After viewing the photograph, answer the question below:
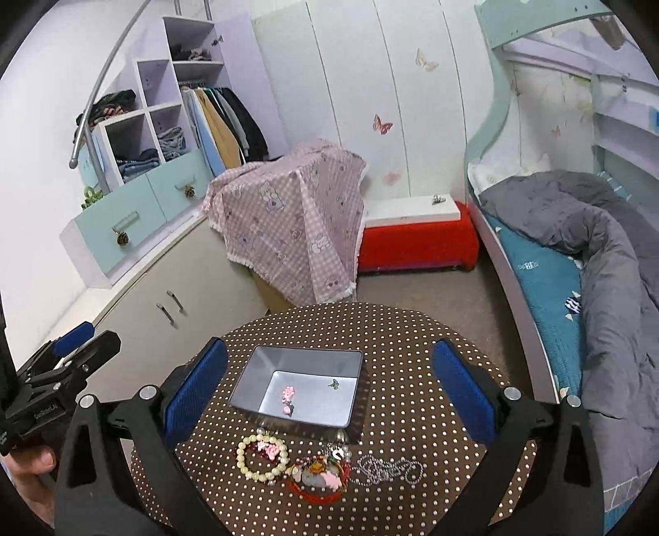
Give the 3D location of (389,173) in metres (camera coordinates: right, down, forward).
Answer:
(0.383, -0.600, 1.503)

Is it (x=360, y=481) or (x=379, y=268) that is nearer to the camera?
(x=360, y=481)

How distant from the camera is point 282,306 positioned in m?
1.359

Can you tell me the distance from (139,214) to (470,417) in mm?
1081

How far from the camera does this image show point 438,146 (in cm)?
131.3

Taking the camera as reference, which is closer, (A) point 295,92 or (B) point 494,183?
(B) point 494,183

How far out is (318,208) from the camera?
96.0cm

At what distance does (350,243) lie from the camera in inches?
52.02

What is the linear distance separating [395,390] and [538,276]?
786 mm

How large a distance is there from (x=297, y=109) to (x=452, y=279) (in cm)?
140.9

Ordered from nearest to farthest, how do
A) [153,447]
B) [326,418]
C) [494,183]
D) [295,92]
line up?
[153,447] < [326,418] < [494,183] < [295,92]

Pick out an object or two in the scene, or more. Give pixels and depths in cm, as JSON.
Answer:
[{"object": "shiny metal tin", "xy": [299, 392], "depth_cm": 30.9}]

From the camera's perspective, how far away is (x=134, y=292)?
0.672 metres

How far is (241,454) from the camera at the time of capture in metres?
0.236

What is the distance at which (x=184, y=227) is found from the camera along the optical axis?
93.0 centimetres

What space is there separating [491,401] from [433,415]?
0.234m

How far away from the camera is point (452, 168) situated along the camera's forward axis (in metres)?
1.366

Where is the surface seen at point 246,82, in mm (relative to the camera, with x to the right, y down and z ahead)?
(-514, -1163, 1213)
